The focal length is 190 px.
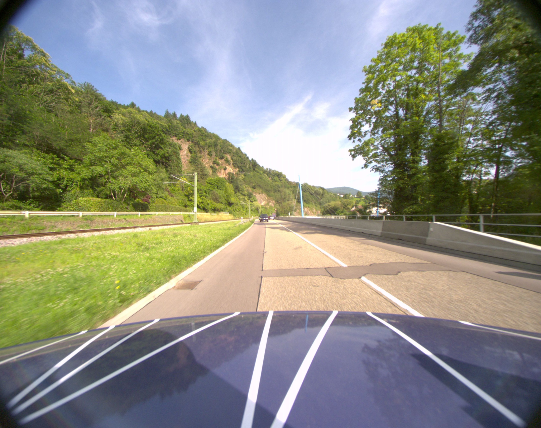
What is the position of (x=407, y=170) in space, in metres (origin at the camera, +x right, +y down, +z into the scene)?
(12.68, -4.25, 17.68)

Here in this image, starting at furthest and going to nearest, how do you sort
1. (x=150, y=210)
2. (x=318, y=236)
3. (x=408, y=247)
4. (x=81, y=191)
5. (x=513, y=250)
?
(x=150, y=210) > (x=81, y=191) > (x=318, y=236) > (x=408, y=247) > (x=513, y=250)

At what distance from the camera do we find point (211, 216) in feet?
170

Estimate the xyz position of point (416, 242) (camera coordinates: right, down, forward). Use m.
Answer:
(6.10, 1.11, 7.99)

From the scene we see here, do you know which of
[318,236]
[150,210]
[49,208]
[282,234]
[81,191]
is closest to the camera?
[318,236]

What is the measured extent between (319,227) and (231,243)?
1348 centimetres

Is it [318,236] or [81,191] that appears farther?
[81,191]

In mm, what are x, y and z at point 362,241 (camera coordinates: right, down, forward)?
(5028, 1425, 10545)

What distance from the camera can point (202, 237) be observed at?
12487 mm

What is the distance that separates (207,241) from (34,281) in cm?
688

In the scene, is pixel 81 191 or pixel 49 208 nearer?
pixel 49 208

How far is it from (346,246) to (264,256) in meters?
4.27

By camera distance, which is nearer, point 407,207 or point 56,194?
point 407,207

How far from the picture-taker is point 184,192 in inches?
2485

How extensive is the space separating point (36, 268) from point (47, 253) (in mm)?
2187

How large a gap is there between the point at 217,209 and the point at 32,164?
49.1 m

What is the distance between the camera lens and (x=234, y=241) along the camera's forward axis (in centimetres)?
1225

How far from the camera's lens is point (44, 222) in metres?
15.5

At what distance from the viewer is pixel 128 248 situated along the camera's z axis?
830 cm

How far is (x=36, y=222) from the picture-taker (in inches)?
590

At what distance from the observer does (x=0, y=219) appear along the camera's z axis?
44.3 ft

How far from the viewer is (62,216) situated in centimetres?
1736

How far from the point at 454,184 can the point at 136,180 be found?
33468 mm
